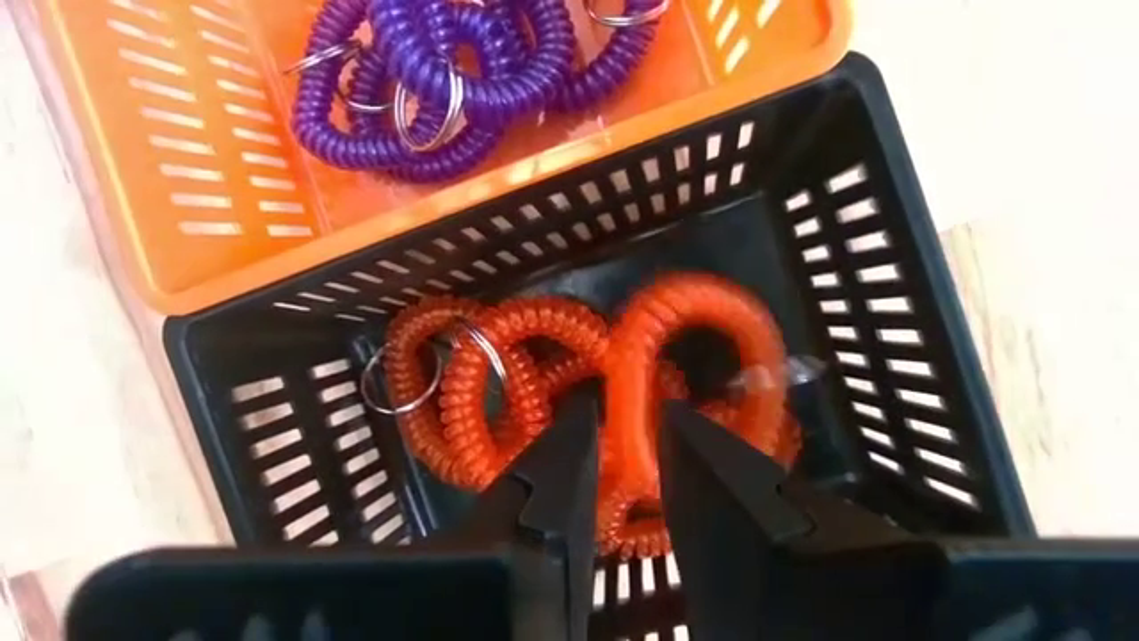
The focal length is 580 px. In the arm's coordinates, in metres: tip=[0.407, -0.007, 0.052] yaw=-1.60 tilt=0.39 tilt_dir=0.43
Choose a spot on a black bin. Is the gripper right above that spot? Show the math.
Black bin: pixel (769, 198)
Going straight down, the gripper lands at: (641, 398)
Error right in the image ≈ 0.032 m
Error up in the image ≈ 0.051 m
Image right, in the arm's axes = (cos(yaw), sin(yaw)) = (cos(-1.60), sin(-1.60)) = (-0.029, -1.000)
Image up, in the arm's axes = (-sin(yaw), cos(yaw)) = (1.000, -0.029)
Move = error right × image right + error up × image up = 0.032 × (-0.029, -1.000) + 0.051 × (1.000, -0.029) = (0.050, -0.033) m
Target = tip + move = (0.407, -0.007) + (0.050, -0.033) = (0.457, -0.040) m
Length of the move = √(0.050² + (-0.033)²) = 0.060 m
Lined up (within 0.02 m)? 0.060 ≥ 0.02, so no
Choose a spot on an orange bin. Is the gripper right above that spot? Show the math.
Orange bin: pixel (232, 210)
Going straight down, the gripper lands at: (641, 398)
Error right in the image ≈ -0.102 m
Error up in the image ≈ 0.046 m
Image right, in the arm's axes = (cos(yaw), sin(yaw)) = (cos(-1.60), sin(-1.60)) = (-0.029, -1.000)
Image up, in the arm's axes = (-sin(yaw), cos(yaw)) = (1.000, -0.029)
Move = error right × image right + error up × image up = -0.102 × (-0.029, -1.000) + 0.046 × (1.000, -0.029) = (0.049, 0.101) m
Target = tip + move = (0.407, -0.007) + (0.049, 0.101) = (0.456, 0.094) m
Length of the move = √(0.049² + 0.101²) = 0.112 m
Lined up (within 0.02 m)? 0.112 ≥ 0.02, so no
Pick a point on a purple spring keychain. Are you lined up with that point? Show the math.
Purple spring keychain: pixel (429, 150)
Going straight down, the gripper lands at: (641, 398)
Error right in the image ≈ -0.055 m
Error up in the image ≈ 0.062 m
Image right, in the arm's axes = (cos(yaw), sin(yaw)) = (cos(-1.60), sin(-1.60)) = (-0.029, -1.000)
Image up, in the arm's axes = (-sin(yaw), cos(yaw)) = (1.000, -0.029)
Move = error right × image right + error up × image up = -0.055 × (-0.029, -1.000) + 0.062 × (1.000, -0.029) = (0.064, 0.053) m
Target = tip + move = (0.407, -0.007) + (0.064, 0.053) = (0.471, 0.046) m
Length of the move = √(0.064² + 0.053²) = 0.083 m
Lined up (within 0.02 m)? 0.083 ≥ 0.02, so no
